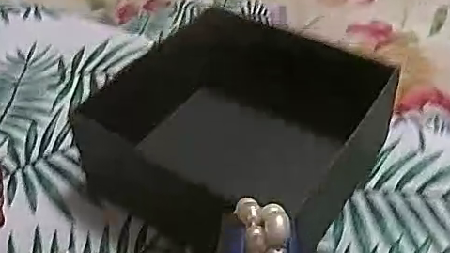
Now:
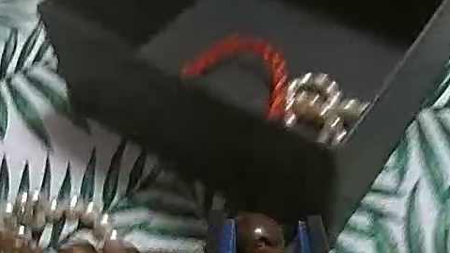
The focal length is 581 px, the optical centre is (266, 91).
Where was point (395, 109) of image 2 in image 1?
[333, 193]
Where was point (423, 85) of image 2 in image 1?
[357, 172]
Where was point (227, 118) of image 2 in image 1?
[211, 203]
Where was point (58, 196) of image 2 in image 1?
out of view
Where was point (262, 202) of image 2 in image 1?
out of view
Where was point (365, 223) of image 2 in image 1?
out of view
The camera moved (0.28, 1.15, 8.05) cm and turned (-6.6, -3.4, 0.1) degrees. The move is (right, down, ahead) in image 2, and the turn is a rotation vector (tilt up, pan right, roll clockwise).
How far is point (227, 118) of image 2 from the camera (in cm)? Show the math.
Match in image 1: (211, 203)
Lens distortion: small
With the camera's turn undone = (211, 203) rotated by (6.6, 3.4, -0.1) degrees = (246, 135)
Parallax in x = 246 − 227 = 19 px
Pixels from centre = 246 − 266 = -20 px
Depth = (focal length × move right − pixels from centre × move ahead) ÷ parallax = (581 × 0.28 − (-20) × 8.05) ÷ 19 = (162.68 − (-161)) ÷ 19 = 323.68 ÷ 19 = 17.0 cm
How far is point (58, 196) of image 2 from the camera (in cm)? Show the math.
Match in image 1: out of view, so can't triangulate
Depth by eye ≈ 21.2 cm
